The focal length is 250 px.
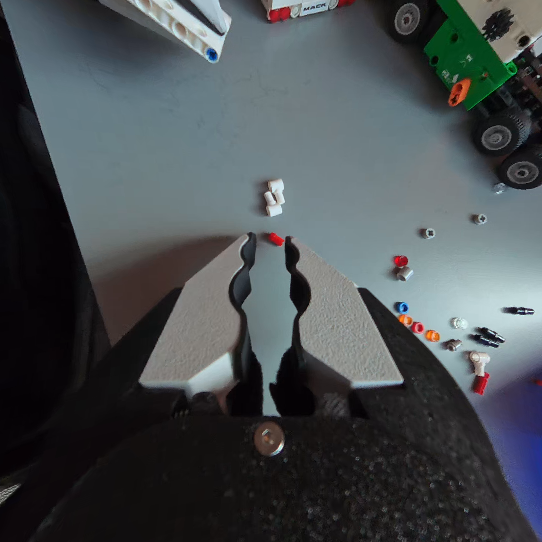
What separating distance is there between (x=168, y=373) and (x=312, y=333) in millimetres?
41

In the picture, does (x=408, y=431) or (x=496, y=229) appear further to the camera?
(x=496, y=229)

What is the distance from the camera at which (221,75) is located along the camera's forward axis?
16.8 centimetres

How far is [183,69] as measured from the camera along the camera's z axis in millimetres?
164

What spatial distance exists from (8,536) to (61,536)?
1.2cm

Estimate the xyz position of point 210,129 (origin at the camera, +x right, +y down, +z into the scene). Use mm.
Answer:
(-40, -93, 164)

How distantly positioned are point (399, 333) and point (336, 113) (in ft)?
0.554

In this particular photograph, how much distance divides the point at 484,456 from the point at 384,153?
18.6cm

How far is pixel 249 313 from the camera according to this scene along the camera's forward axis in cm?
15.7

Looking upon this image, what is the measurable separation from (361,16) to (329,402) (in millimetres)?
270

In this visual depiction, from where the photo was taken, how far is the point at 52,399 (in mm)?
221

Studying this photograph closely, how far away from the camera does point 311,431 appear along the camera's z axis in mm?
51

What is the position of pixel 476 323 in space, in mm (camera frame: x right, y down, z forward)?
(149, 38, 182)

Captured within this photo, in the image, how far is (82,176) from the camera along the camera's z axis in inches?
5.83

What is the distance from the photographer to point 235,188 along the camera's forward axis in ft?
0.534

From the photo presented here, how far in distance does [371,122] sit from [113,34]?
182mm

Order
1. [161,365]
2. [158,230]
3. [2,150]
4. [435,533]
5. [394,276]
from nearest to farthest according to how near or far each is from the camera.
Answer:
[435,533] < [161,365] < [158,230] < [394,276] < [2,150]

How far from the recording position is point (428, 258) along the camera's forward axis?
0.593 feet

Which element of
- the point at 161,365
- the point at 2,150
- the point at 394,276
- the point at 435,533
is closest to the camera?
the point at 435,533

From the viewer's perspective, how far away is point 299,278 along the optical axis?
0.332 ft

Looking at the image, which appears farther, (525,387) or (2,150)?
(2,150)

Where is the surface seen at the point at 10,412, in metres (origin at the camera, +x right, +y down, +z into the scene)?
(-0.206, 0.112, 0.204)
